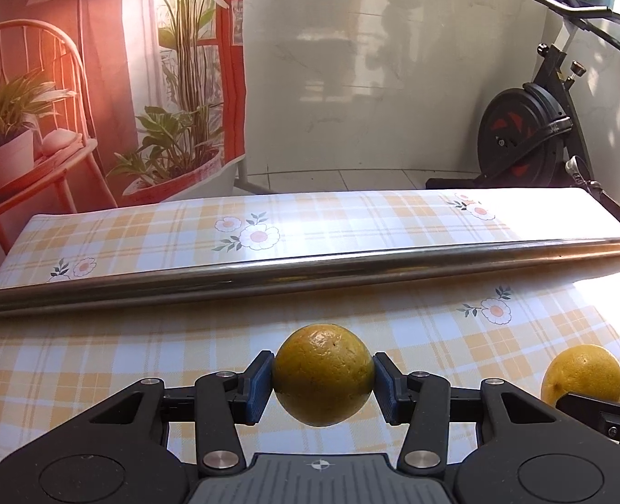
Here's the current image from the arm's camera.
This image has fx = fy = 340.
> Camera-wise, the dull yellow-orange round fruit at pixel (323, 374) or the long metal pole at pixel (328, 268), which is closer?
the dull yellow-orange round fruit
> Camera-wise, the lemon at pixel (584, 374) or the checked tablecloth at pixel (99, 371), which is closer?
the lemon
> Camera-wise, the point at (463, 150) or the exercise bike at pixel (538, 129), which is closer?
the exercise bike at pixel (538, 129)
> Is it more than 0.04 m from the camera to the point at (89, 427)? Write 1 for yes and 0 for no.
1
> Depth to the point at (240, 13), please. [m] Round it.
0.80 m
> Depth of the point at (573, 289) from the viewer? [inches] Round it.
11 in
